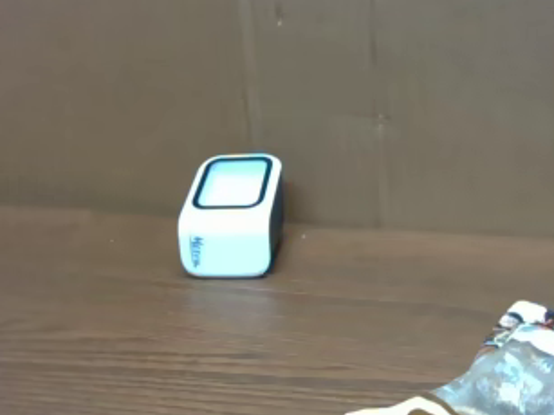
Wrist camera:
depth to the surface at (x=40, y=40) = 75.0 centimeters
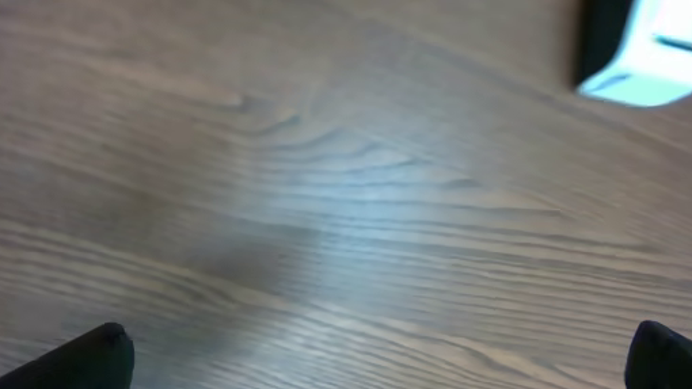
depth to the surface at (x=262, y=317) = 30.0 centimeters
